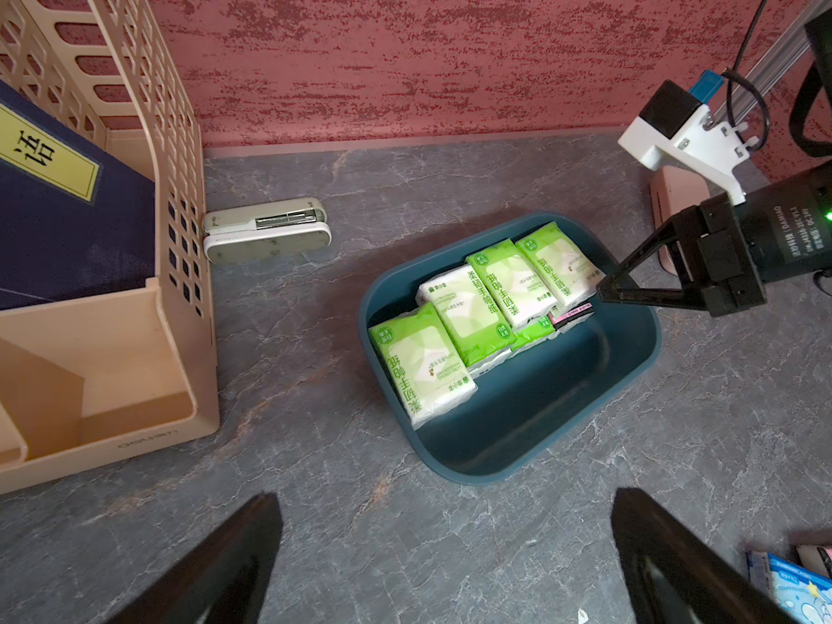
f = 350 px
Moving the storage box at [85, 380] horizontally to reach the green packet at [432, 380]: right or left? Right.
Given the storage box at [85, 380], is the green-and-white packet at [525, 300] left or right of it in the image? Right.
